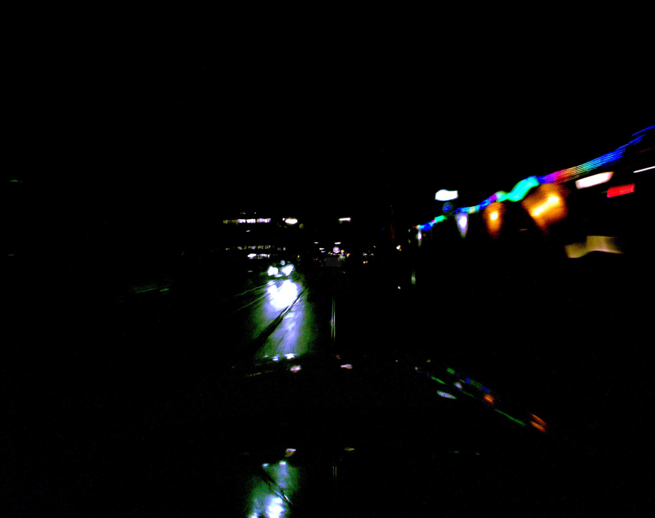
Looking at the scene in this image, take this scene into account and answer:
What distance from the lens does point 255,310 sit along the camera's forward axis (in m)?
7.55

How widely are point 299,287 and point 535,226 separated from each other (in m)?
13.1

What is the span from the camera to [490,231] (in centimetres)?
1640

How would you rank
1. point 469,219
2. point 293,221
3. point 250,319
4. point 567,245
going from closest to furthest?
point 250,319, point 567,245, point 469,219, point 293,221

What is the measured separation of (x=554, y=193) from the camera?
11.7 meters

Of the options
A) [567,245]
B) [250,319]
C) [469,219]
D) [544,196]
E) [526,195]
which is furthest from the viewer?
[469,219]

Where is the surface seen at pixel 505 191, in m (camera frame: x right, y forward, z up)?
(10.43, 14.76, 3.93)

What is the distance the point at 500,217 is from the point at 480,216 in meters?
2.33

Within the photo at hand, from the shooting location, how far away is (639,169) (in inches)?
257

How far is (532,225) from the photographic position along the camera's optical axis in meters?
13.3

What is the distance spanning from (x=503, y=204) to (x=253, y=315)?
52.6 feet

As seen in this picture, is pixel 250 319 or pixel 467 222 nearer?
pixel 250 319

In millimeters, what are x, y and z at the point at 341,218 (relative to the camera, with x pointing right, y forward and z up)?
(1444, 38431, 6002)

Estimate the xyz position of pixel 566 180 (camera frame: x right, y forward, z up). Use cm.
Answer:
(1055, 1104, 344)

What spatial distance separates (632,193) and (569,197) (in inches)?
200

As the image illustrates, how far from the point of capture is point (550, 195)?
465 inches

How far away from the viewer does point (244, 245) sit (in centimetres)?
4271

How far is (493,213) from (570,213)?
5.11 metres

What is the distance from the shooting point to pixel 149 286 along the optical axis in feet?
36.9

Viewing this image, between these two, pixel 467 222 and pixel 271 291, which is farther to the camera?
pixel 467 222

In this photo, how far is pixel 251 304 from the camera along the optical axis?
334 inches

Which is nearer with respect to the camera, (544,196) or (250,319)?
(250,319)

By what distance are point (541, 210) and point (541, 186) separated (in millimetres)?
1185
